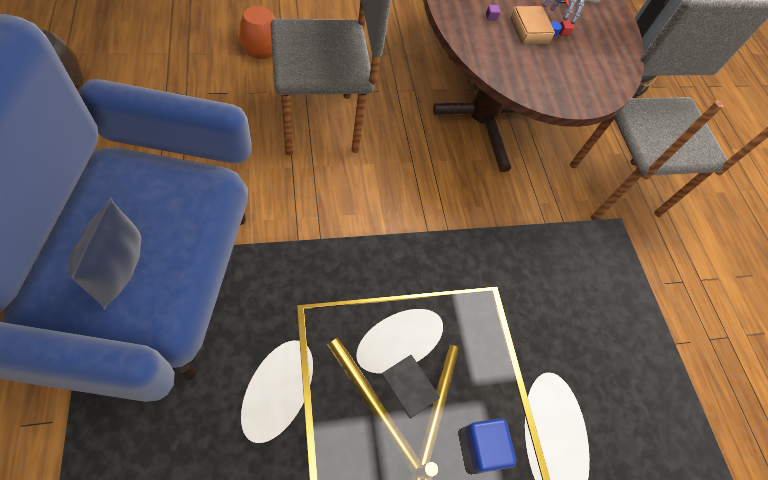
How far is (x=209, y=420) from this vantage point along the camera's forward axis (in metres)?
1.964

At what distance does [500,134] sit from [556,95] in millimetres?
778

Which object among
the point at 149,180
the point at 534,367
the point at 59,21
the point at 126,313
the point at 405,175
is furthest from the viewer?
the point at 59,21

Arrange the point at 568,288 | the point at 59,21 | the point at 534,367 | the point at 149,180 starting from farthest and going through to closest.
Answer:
the point at 59,21 > the point at 568,288 > the point at 534,367 > the point at 149,180

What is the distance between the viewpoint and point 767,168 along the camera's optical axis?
121.60 inches

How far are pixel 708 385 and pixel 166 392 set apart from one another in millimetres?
2378

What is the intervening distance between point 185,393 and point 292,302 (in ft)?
1.874

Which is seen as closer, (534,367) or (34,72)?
(34,72)

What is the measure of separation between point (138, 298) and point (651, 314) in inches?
91.67

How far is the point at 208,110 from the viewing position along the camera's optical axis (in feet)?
6.266

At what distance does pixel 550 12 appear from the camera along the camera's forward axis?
7.620 ft

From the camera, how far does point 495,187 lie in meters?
2.733

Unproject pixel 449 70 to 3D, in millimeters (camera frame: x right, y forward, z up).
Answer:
(417, 3128, 1078)

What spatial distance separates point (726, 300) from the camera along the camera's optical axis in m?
2.581

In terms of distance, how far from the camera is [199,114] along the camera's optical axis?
1.905 metres

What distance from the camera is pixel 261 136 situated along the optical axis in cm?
268.6

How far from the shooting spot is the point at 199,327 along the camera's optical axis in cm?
179.6

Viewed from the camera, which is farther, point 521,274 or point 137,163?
point 521,274

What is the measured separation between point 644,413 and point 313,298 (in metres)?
1.584

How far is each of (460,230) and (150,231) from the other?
145.2 cm

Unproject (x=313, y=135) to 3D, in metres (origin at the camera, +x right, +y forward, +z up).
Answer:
(-0.392, 2.737, 0.582)

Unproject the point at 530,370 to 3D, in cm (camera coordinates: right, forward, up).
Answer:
(66.7, 223.9, -59.4)
